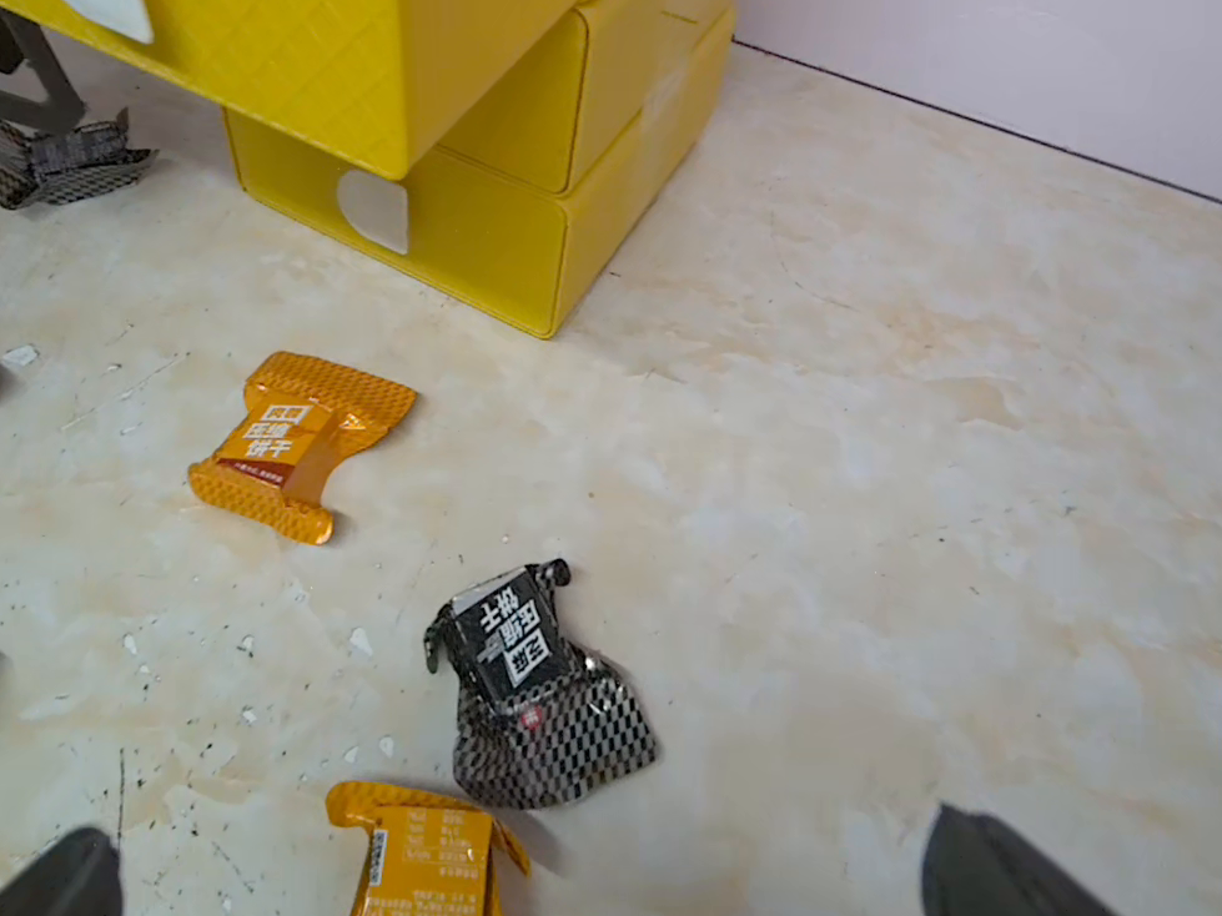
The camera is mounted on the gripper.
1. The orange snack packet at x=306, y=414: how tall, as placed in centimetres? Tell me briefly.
Its top is 2.2 cm up.
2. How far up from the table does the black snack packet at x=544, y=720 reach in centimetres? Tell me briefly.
It stands 2.2 cm high.
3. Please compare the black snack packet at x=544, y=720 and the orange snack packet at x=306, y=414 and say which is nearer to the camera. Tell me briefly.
The black snack packet sits closer.
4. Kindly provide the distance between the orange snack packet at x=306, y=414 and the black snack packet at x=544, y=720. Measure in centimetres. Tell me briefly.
About 14.4 cm.
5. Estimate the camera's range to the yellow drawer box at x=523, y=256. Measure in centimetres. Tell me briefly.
36.3 cm, roughly.
